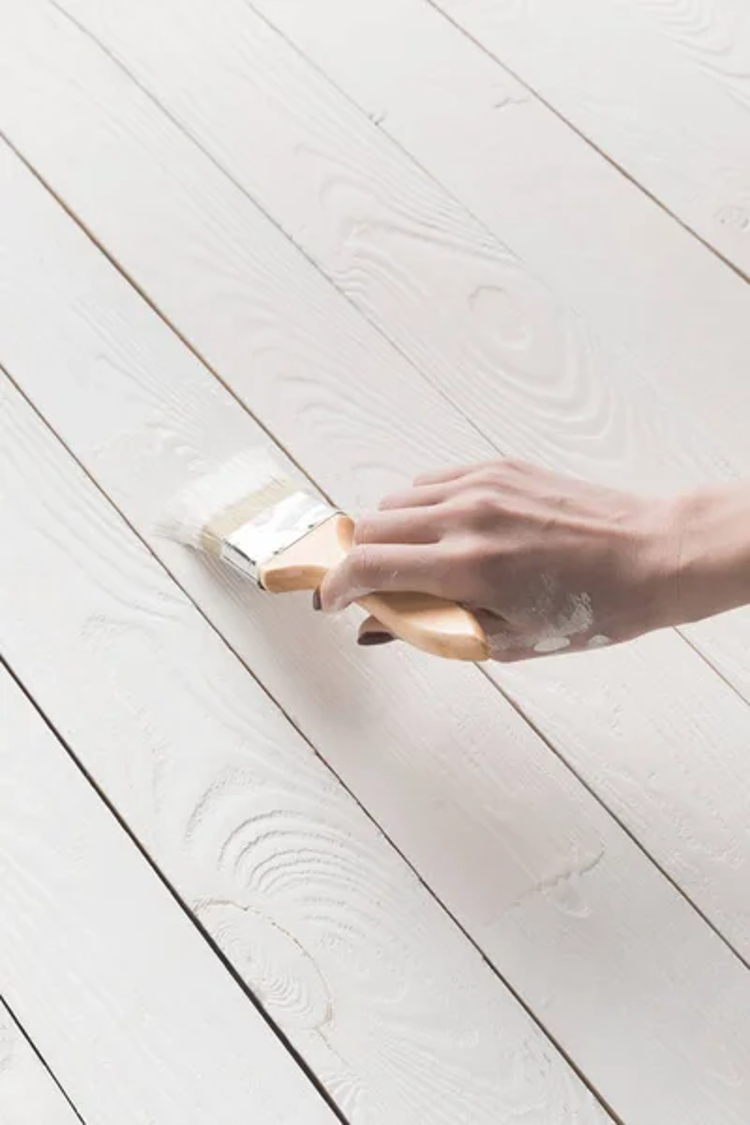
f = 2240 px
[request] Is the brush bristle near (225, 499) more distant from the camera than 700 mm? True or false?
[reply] true
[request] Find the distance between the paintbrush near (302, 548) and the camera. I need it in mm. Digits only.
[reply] 990
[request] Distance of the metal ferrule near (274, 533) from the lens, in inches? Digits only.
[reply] 39.4
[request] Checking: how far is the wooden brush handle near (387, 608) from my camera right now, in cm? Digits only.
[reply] 93.7
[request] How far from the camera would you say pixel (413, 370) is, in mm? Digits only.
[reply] 1115
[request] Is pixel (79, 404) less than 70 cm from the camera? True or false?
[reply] false
